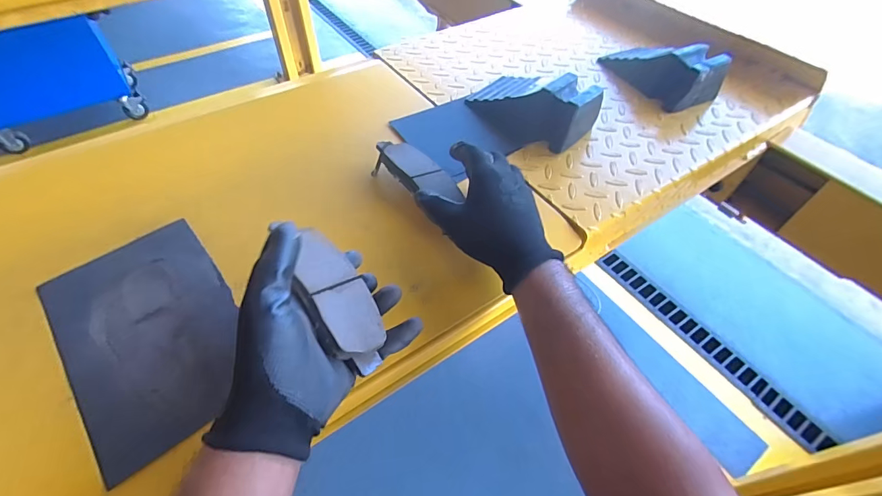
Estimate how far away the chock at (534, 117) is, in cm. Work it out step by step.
Endpoints: (465, 97), (591, 129)
Real size ≈ 17.9 cm
Size in the image = √((591 − 465)² + (129 − 97)²) = 130 px
Focal length ≈ 420 px
Distance = focal length × real size / size in the image = 420 × 17.9 / 130 = 57.8 cm
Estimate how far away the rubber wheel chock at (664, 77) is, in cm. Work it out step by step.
Endpoints: (600, 64), (730, 55)
Real size ≈ 19.9 cm
Size in the image = √((730 − 600)² + (64 − 55)²) = 130 px
Distance = focal length × real size / size in the image = 420 × 19.9 / 130 = 64.3 cm
